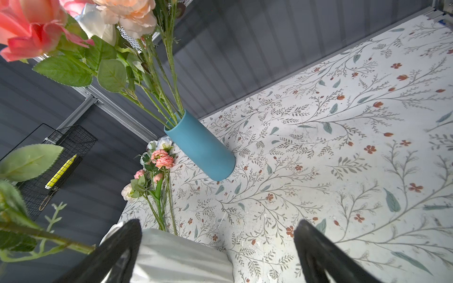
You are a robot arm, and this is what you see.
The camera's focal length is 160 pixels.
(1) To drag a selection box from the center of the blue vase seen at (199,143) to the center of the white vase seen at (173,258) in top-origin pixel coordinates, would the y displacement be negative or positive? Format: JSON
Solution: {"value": "positive"}
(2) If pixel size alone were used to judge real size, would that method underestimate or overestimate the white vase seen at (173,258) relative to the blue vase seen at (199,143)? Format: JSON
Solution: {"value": "overestimate"}
